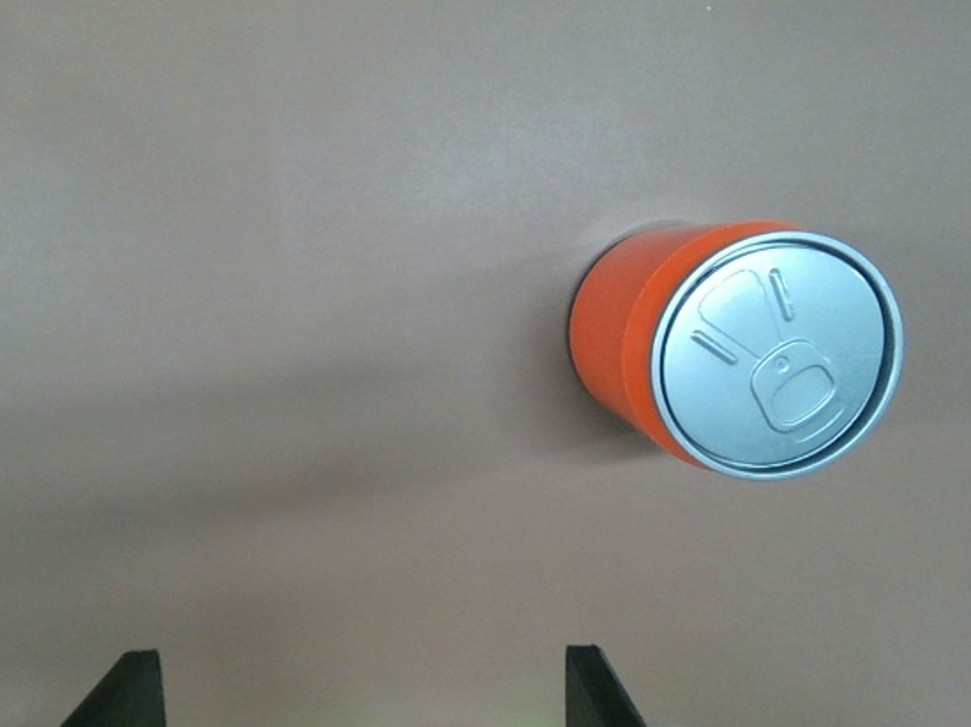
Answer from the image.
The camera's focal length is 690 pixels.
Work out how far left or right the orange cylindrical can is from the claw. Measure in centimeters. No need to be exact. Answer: right by 23 cm
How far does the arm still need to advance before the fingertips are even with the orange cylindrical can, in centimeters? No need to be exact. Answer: 28 cm
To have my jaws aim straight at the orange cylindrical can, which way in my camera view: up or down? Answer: up
